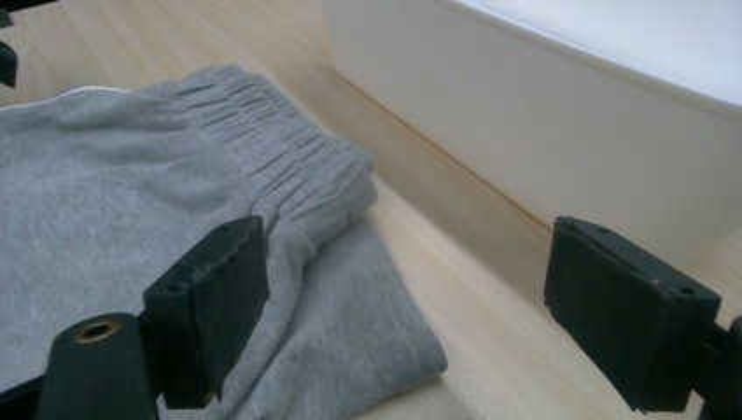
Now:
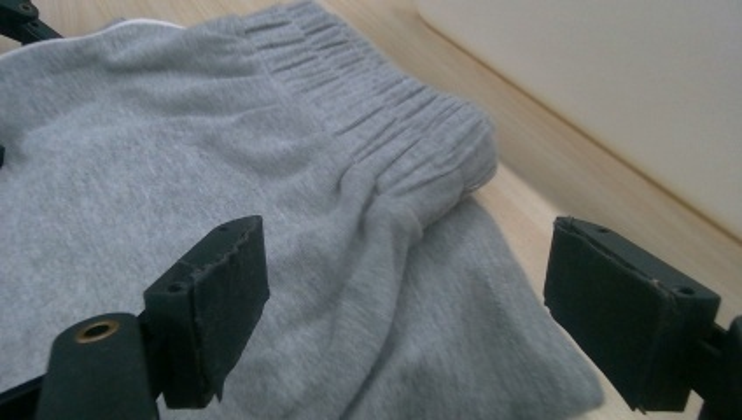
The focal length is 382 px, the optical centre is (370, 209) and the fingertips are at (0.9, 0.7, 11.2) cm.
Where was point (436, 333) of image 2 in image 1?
[320, 322]
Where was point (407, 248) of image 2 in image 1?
[304, 261]
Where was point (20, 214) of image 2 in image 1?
out of view
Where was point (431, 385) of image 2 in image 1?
[315, 362]
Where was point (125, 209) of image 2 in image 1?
[72, 244]
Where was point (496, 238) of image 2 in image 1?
[379, 250]
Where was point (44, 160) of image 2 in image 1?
[2, 208]
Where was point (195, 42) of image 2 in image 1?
[134, 105]
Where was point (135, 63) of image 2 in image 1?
[83, 123]
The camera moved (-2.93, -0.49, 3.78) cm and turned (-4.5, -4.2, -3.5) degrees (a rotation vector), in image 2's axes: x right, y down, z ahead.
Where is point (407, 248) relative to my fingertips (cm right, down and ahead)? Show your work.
Same point in image 1: (304, 261)
Lens distortion: small
Without the rotation = (304, 261) rotated by (4.5, 4.2, 3.5) degrees = (331, 227)
Disparity in x = 331 - 407 = -76 px
Pixels from centre = 331 - 370 = -39 px
Depth = (focal length · move right - pixels from centre · move ahead) / disparity = (382 · (-2.93) - (-39) · 3.78) / (-76) = (-1119.26 - (-147.42)) / (-76) = -971.84 / (-76) = 12.8 cm
Right of the camera = (x - centre x) · depth / focal length = (407 - 370) · 12.8 / 382 = 1.2 cm
Down from the camera = (y - centre y) · depth / focal length = (248 - 209) · 12.8 / 382 = 1.3 cm
From the fingertips = (right, down, depth) - fingertips = (1.2, 1.3, 12.8) - (0.9, 0.7, 11.2) = (0.3, 0.6, 1.6) cm
Would closing now pinch that exact spot? maybe
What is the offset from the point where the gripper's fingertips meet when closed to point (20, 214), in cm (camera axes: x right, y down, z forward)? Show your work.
Same point in image 1: out of view, so can't triangulate
Depth ≈ 13.7 cm
Right of the camera = (x - centre x) · depth / focal length = (20 - 370) · 13.7 / 382 = -12.6 cm
Down from the camera = (y - centre y) · depth / focal length = (214 - 209) · 13.7 / 382 = 0.2 cm
From the fingertips = (right, down, depth) - fingertips = (-12.6, 0.2, 13.7) - (0.9, 0.7, 11.2) = (-13.5, -0.5, 2.5) cm
Would closing now pinch that exact spot? no
